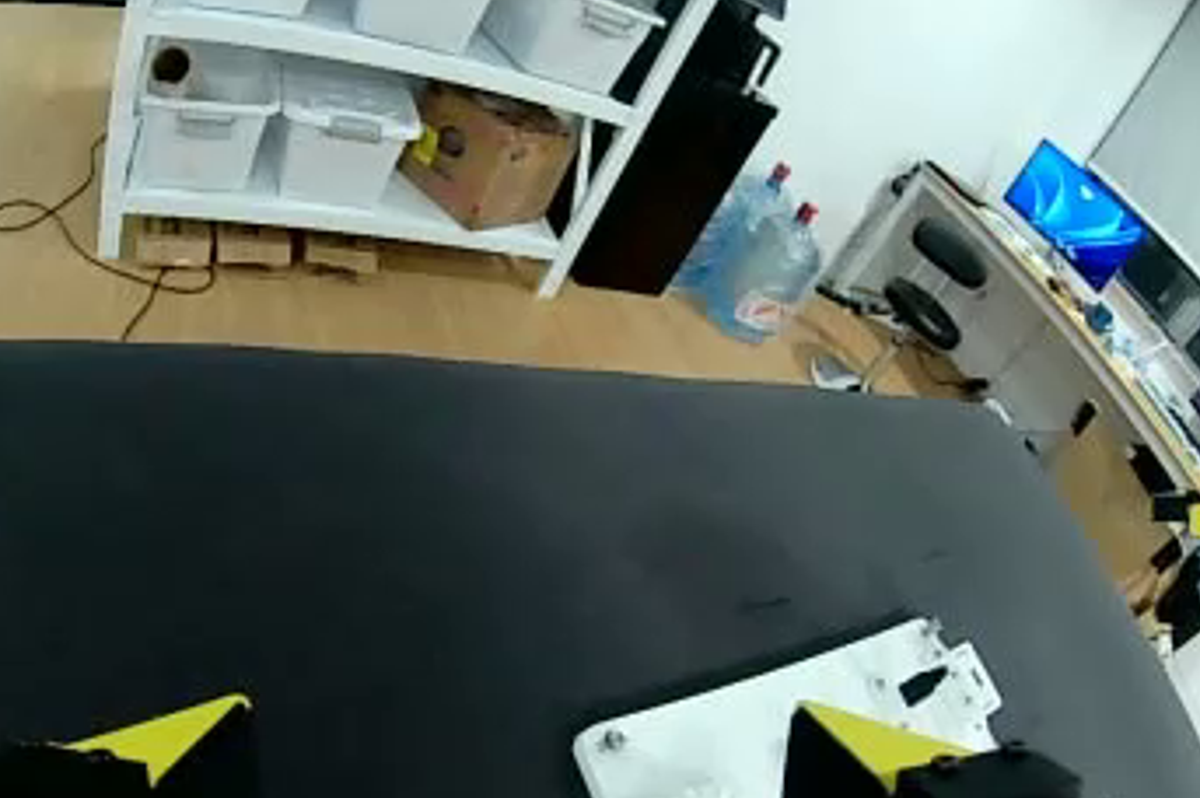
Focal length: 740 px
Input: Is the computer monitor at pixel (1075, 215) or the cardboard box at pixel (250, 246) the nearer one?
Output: The cardboard box
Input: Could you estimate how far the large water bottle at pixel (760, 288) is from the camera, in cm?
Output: 202.3 centimeters
